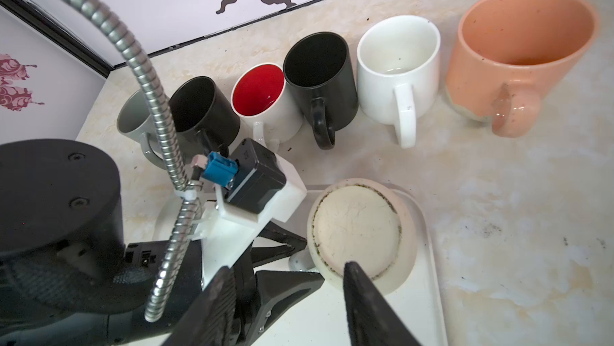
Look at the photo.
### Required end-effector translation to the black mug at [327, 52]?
Right 5.6 cm; up 5.5 cm; forward 25.1 cm

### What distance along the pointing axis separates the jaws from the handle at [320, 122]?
17.5 cm

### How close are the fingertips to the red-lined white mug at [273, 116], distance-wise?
21.6 cm

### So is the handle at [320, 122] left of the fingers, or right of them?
Right

